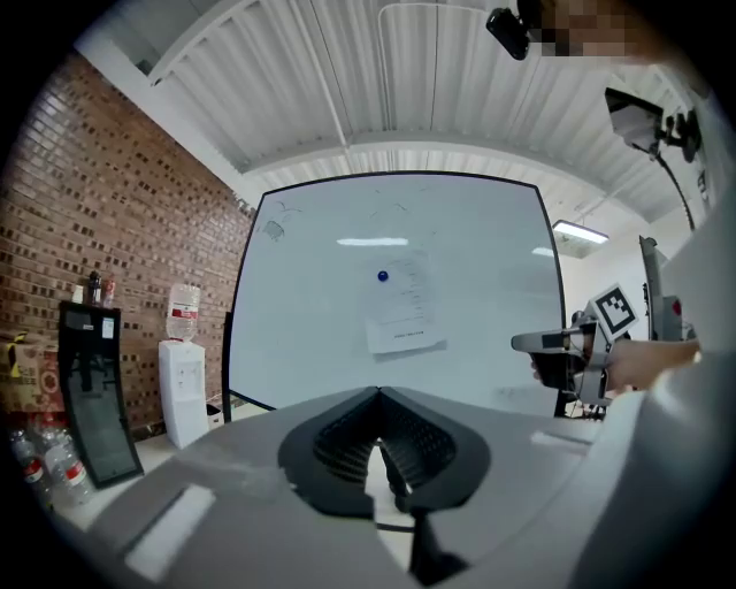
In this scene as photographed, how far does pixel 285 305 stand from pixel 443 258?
513mm

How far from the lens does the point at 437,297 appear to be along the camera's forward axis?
45.7 cm

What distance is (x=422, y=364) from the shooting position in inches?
17.31

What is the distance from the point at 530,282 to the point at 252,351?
3.117 feet

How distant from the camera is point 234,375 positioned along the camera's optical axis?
0.551m

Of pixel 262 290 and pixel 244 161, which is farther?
pixel 244 161

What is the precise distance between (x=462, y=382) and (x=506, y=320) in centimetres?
21.2

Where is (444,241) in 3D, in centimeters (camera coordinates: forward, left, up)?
(47.4, -21.8, 16.3)

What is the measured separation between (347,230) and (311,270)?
17.6 centimetres

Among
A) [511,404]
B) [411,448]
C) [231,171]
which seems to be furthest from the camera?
[231,171]

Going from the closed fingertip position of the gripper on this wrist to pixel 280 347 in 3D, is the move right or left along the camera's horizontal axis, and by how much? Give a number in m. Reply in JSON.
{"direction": "left", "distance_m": 0.306}

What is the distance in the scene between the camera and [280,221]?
0.599m

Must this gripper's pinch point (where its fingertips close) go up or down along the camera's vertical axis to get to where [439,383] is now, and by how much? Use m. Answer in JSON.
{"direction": "down", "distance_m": 0.183}

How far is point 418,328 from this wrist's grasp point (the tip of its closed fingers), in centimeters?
36.7

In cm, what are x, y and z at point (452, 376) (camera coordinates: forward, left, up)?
(41.9, -22.3, -21.7)

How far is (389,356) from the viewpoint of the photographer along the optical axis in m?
0.459

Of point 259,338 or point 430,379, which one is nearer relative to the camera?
point 430,379

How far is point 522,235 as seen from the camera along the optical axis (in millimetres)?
430

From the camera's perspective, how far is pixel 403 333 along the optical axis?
1.511 feet

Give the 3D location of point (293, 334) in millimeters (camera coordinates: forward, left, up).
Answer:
(522, 244, -121)

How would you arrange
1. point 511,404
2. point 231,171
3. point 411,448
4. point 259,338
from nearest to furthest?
point 411,448 < point 511,404 < point 259,338 < point 231,171

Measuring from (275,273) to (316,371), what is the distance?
0.363 meters

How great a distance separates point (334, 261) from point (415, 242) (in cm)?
25.5

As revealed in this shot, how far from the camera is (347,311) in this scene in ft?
1.634

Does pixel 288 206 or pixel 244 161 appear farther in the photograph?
pixel 244 161

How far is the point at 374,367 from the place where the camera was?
0.462 m

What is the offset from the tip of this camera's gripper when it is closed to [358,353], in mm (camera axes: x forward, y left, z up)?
(365, 42, -109)
